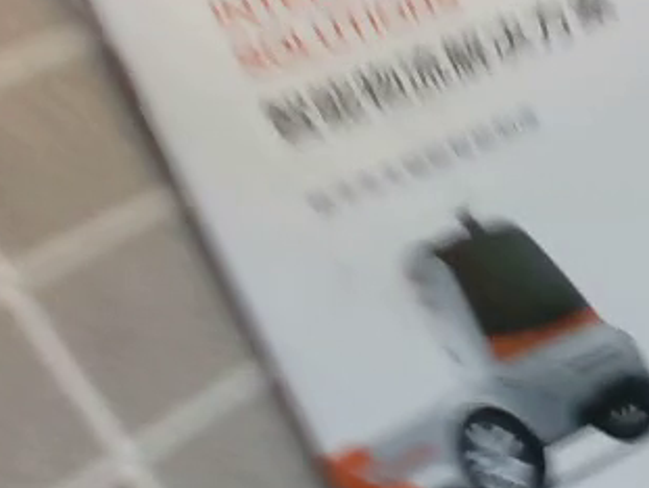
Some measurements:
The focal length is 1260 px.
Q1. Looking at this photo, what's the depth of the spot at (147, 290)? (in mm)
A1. Close to 280 mm.

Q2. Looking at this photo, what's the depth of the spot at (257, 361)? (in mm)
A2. Close to 281 mm.

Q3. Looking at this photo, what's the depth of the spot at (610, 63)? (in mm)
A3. Close to 355 mm.

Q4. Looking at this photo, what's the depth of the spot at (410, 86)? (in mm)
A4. Close to 327 mm.

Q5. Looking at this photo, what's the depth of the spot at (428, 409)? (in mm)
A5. Close to 286 mm.

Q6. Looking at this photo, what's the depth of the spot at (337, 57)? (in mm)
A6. Close to 322 mm.

